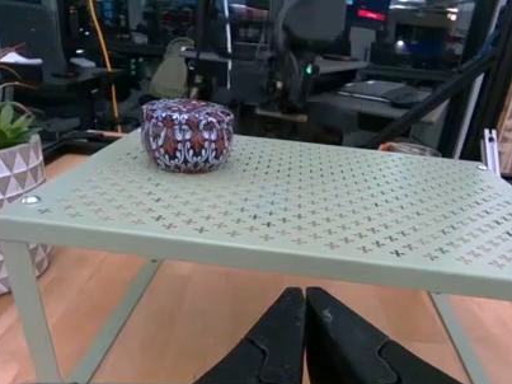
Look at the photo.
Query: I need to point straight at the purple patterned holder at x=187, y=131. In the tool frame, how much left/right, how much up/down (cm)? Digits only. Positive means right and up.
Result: -5.6, 2.8
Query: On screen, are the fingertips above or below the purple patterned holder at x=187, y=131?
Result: below
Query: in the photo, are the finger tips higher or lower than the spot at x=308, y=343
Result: higher
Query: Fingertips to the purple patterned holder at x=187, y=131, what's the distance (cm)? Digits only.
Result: 16.8
